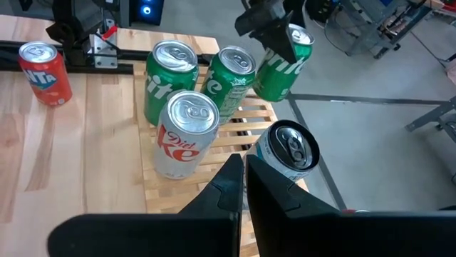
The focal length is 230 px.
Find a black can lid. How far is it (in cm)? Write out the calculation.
Location: (295, 148)
Edges: (273, 124), (314, 166)
Size in pixels = √((314 - 273)² + (166 - 124)²) = 59 px
Real size ≈ 5.2 cm
Depth = focal length × real size / size in pixels = 230 × 5.2 / 59 = 20.3 cm
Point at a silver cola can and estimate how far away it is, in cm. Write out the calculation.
Location: (187, 128)
Edges: (157, 130), (212, 141)
Size in pixels = √((212 - 157)² + (141 - 130)²) = 56 px
Real size ≈ 5.9 cm
Depth = focal length × real size / size in pixels = 230 × 5.9 / 56 = 24.2 cm
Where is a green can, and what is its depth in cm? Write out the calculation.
Location: (172, 63)
Edges: (145, 81), (195, 84)
Size in pixels = √((195 - 145)² + (84 - 81)²) = 50 px
Real size ≈ 6.0 cm
Depth = focal length × real size / size in pixels = 230 × 6.0 / 50 = 27.6 cm
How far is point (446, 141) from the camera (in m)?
2.517
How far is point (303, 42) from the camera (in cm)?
34.4
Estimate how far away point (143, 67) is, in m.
0.413
